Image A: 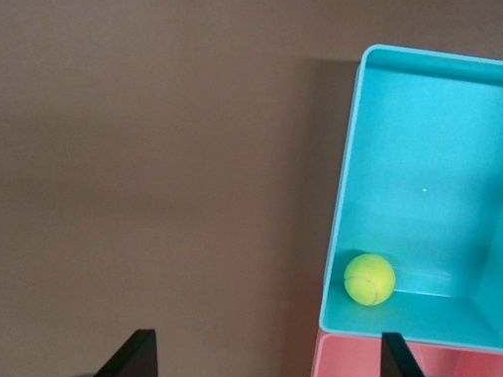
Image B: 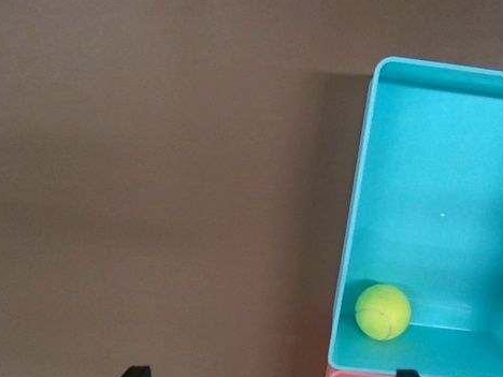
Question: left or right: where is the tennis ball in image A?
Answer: right

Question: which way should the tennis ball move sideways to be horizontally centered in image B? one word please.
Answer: left

